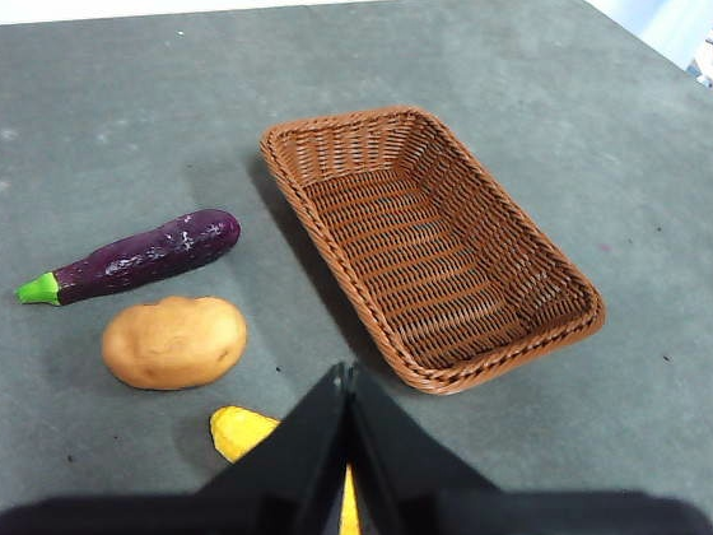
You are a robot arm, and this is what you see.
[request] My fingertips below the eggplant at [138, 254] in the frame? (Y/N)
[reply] Y.
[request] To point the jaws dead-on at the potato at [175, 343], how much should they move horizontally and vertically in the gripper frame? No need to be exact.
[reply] Left 11 centimeters, then down 11 centimeters.
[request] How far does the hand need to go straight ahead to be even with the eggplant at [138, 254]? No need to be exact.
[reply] Approx. 30 centimeters.
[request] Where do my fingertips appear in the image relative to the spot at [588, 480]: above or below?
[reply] Above.
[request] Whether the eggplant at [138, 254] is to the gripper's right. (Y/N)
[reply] N.
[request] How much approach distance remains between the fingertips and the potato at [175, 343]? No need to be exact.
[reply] Approx. 21 centimeters.
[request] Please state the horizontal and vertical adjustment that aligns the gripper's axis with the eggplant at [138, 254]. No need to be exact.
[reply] Left 16 centimeters, then down 7 centimeters.
